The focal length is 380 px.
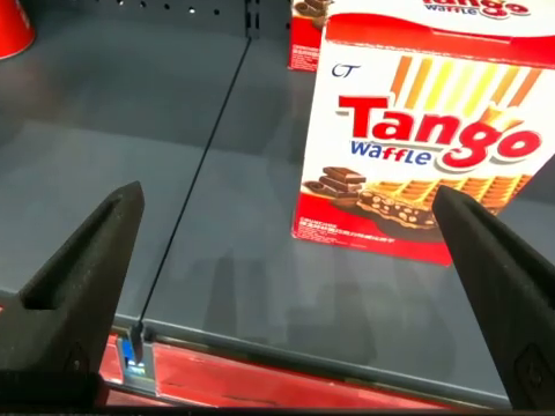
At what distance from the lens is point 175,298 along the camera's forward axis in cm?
22.0

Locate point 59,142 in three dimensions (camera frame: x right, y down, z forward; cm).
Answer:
(-17.1, -5.1, 28.7)

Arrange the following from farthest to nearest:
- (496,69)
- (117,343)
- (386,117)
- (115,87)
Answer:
(115,87) > (117,343) > (386,117) > (496,69)

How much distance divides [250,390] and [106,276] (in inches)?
5.98

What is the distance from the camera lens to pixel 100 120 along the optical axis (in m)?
0.303

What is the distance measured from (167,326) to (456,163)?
0.172 meters

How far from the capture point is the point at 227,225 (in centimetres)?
25.0

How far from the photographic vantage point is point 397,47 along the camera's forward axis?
0.418ft

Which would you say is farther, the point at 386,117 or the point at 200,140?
the point at 200,140

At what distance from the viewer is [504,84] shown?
0.132 m

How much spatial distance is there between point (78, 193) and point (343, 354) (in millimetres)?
208

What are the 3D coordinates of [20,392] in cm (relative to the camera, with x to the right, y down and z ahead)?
(-4.2, 3.1, 6.0)

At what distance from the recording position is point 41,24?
36.8cm

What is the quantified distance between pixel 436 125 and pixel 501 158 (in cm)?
3.4

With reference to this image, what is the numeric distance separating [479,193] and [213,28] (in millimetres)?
306

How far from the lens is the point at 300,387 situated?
20.3cm

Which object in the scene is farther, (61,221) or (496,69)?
(61,221)

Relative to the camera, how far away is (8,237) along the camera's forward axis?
0.783 ft

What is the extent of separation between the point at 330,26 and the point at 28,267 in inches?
8.81

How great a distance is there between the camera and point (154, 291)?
22.3cm

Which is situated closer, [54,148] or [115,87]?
[54,148]

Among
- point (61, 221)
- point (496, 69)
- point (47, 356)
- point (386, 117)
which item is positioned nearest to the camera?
point (47, 356)

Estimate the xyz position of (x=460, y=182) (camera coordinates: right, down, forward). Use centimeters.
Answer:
(8.4, -1.2, 17.2)
